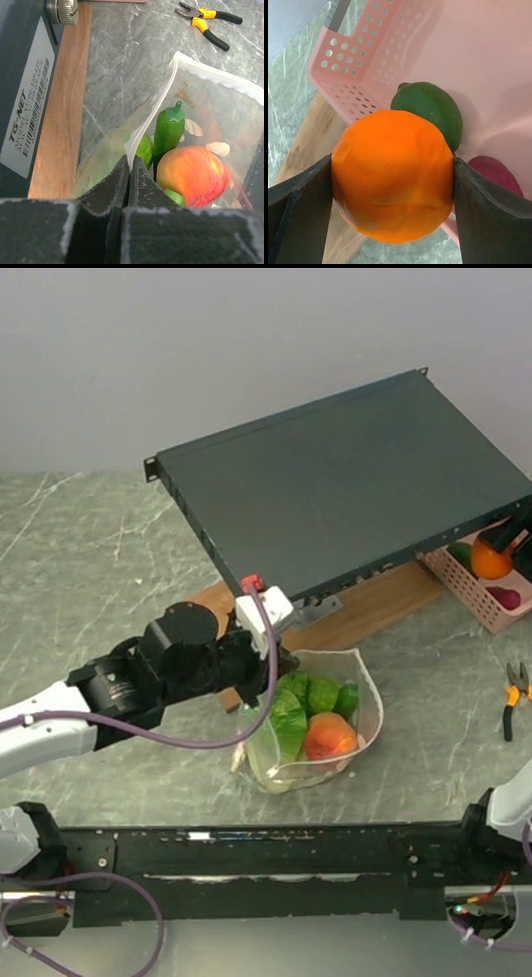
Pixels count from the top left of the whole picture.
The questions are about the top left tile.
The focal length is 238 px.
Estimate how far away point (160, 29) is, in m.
0.472
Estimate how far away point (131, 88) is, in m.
0.416
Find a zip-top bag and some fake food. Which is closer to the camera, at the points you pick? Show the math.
Zip-top bag: at (252, 115), depth: about 20.3 cm
Fake food: at (194, 173), depth: about 24.2 cm
Compare the depths: 20.3 < 24.2
Answer: zip-top bag
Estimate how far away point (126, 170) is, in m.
0.114
